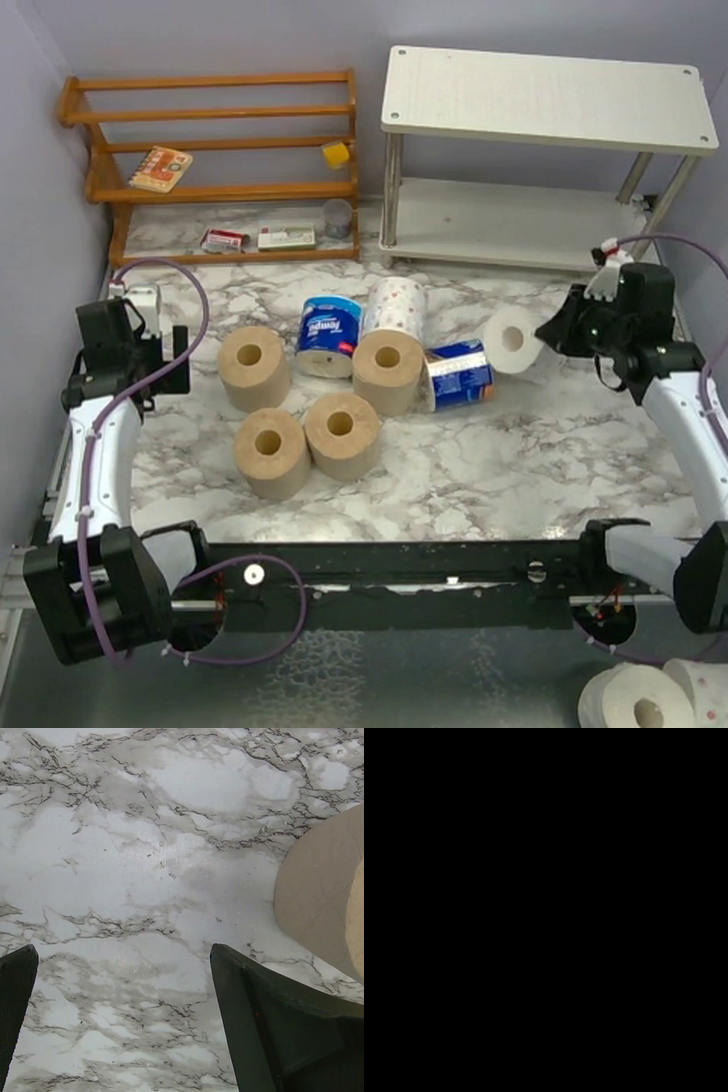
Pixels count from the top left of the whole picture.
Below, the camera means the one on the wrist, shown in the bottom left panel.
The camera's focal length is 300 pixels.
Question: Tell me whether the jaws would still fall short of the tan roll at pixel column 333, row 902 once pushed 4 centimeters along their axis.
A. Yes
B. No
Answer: B.

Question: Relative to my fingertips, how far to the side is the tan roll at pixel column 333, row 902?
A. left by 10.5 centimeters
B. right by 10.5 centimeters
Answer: B.

